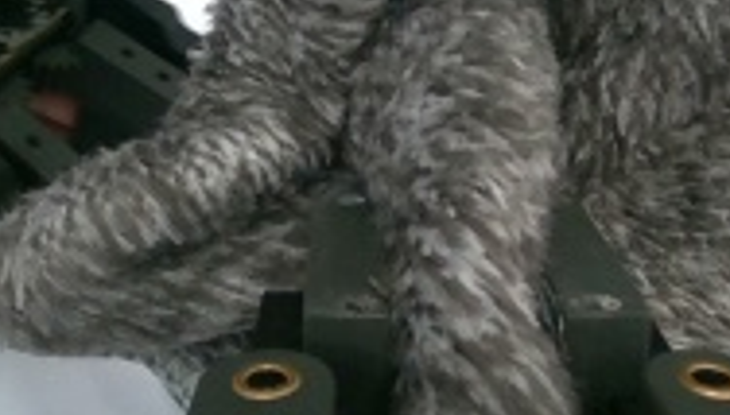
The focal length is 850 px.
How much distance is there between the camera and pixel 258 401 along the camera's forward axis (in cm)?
6.9

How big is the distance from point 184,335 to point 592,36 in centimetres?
6.6

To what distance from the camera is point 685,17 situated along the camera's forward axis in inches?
4.30

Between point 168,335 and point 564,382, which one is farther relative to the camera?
point 168,335

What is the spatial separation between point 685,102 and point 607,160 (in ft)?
0.047

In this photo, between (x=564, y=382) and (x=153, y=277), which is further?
(x=153, y=277)

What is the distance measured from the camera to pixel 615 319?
7.9cm

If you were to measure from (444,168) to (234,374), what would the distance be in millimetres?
31

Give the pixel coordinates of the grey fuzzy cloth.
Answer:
(561, 122)

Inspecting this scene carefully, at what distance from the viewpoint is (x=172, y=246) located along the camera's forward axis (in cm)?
10.4

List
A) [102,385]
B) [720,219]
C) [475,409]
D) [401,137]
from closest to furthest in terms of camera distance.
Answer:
[475,409] < [401,137] < [720,219] < [102,385]

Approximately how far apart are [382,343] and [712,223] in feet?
0.191

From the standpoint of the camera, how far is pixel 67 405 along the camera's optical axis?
276 mm

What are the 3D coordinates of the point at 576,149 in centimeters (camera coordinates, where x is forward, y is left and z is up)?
(11.6, -2.9, 0.8)

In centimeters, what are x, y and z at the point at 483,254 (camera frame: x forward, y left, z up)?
(8.2, -1.1, -0.4)

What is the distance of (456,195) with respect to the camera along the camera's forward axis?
0.281 ft

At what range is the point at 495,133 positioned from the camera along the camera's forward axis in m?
0.089

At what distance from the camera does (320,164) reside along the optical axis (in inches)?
4.30
